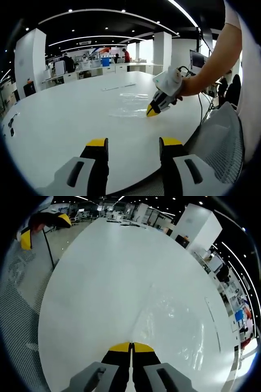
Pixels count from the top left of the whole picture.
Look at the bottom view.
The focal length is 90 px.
What's the camera's distance to the surface at (174, 347) (millimeters)? Just the number.
=> 147
quick check: the surface at (188, 336) or the surface at (173, 240) closer to cam?
=> surface at (188, 336)
How far is the bag at (179, 322) located from the surface at (188, 336) (millimeters)? Just the number.
=> 48
Is the surface at (128, 249) nearer to the camera than the surface at (172, 308), or the other way round?
=> surface at (172, 308)
Tell which is farther away: the surface at (90, 321) or the bag at (179, 322).
=> bag at (179, 322)
Along the viewing direction, how far away is the surface at (200, 289) (millimeters)? Just the number.
=> 324
The surface at (173, 240) to the surface at (172, 308), how far (millimeters)? Just the number.
=> 1238
